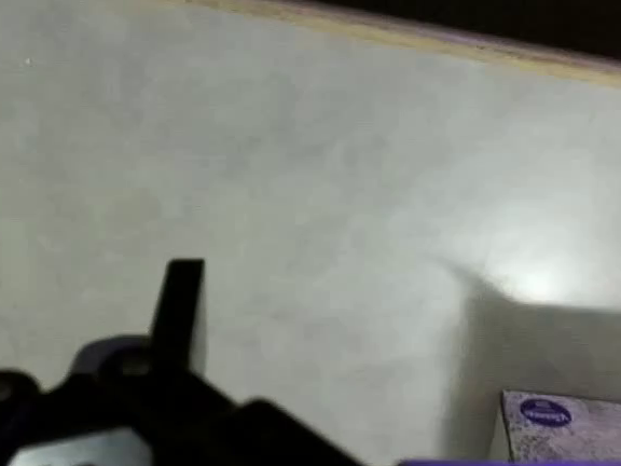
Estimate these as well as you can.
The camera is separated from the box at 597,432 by 49cm.
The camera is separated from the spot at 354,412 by 55cm.
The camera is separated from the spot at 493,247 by 49cm.
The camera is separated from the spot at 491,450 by 53cm.
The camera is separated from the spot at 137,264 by 52cm.
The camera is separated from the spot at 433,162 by 48cm.
